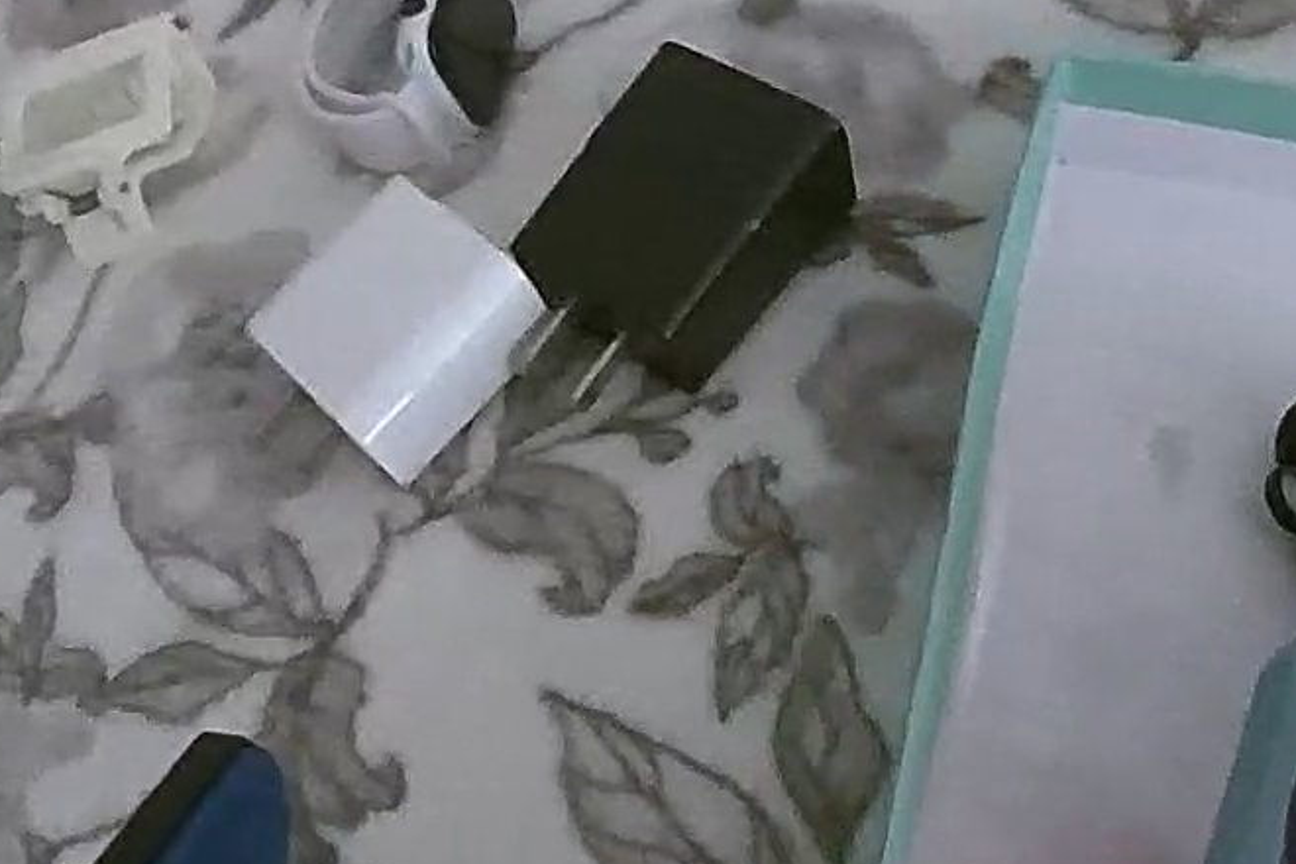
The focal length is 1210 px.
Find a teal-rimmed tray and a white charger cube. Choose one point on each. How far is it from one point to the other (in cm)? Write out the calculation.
Teal-rimmed tray: at (1110, 645), depth ≈ 18.9 cm
White charger cube: at (399, 334), depth ≈ 20.3 cm
Difference in the image plane ≈ 13.0 cm
Depth difference = 20.3 - 18.9 = 1.4 cm
Total distance = sqrt(difference in the image plane^2 + depth difference^2) = sqrt(13.0^2 + 1.4^2) = 13.1 cm
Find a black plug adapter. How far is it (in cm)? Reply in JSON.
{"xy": [690, 211], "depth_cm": 20.8}
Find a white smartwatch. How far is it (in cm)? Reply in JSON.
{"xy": [415, 54], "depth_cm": 23.1}
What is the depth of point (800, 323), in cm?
22.5
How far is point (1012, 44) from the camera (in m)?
0.249
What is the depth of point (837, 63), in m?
0.251
